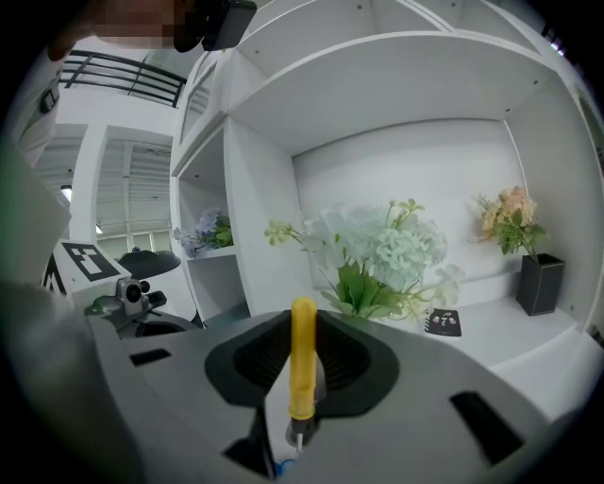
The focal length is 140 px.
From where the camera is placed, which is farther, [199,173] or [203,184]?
[203,184]

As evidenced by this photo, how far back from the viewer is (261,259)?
254mm

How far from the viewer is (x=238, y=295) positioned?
481 mm

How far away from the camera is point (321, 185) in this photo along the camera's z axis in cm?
39.1

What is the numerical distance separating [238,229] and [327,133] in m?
0.33

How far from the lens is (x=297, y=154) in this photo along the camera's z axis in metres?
0.40

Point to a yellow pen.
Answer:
[302,364]

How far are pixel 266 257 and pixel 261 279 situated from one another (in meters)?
0.04

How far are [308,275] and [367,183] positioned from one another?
30.0cm

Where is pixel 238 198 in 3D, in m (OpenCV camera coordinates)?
(-0.111, -0.072, 0.220)

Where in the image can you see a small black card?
[443,324]

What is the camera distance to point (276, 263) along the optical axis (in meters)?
0.29

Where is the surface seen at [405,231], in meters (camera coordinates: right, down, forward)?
(0.072, -0.008, 0.090)

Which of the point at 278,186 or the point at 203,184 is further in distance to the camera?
the point at 203,184

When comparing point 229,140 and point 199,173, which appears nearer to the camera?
point 229,140

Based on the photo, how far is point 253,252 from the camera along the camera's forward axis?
0.782 ft

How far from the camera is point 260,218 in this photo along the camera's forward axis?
261 mm

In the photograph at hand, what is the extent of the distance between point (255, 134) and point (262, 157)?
0.185 ft

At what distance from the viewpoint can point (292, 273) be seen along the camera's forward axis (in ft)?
1.10

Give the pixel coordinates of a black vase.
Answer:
(540, 285)
